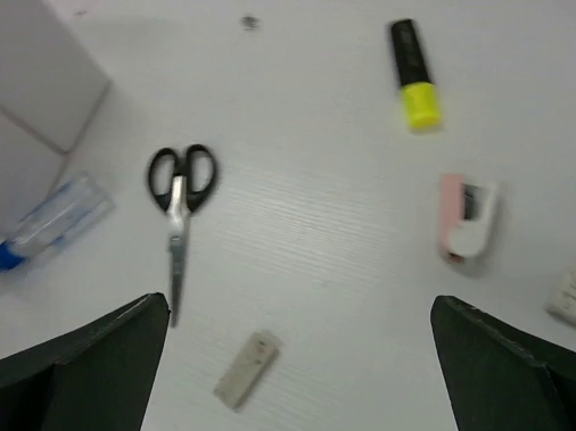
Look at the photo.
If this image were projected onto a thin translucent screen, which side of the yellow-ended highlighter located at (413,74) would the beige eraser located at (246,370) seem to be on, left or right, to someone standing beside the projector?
left
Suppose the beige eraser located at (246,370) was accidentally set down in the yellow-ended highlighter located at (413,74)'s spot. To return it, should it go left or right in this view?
left
